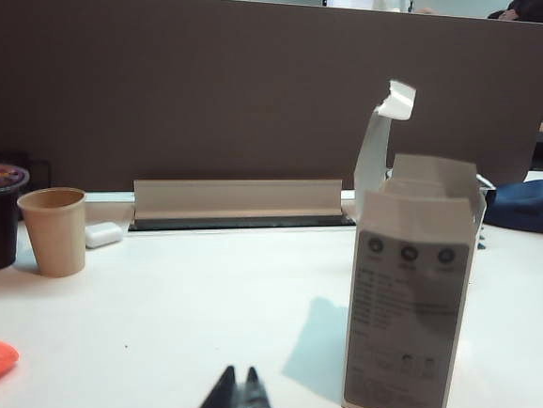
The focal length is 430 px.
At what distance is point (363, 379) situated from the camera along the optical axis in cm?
32.2

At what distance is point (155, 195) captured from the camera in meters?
0.743

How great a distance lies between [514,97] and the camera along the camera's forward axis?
827 millimetres

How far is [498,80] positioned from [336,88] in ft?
1.044

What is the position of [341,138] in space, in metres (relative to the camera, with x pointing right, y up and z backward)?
(0.132, 0.123, -0.800)

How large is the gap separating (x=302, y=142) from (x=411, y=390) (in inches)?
21.20

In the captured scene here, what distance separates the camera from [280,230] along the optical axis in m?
0.693

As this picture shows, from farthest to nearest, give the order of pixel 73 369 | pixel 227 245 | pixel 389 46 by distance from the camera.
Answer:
pixel 389 46, pixel 227 245, pixel 73 369

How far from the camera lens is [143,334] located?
0.428m

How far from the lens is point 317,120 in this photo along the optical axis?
2.558 ft

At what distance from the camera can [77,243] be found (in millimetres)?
528

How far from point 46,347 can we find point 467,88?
78.8cm

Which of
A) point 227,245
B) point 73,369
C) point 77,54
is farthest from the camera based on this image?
point 77,54

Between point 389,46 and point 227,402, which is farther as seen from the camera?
point 389,46

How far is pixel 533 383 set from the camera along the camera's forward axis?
15.17 inches

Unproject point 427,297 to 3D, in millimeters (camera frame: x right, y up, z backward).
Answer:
(107, -64, -288)

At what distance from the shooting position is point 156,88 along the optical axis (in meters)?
0.716

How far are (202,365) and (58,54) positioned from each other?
543 millimetres

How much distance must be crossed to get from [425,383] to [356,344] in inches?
2.30

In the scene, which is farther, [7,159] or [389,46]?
[389,46]

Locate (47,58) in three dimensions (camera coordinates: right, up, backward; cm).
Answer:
(-34.6, 22.4, -67.4)

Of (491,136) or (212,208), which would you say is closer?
(212,208)

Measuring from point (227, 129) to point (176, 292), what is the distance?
0.349 m
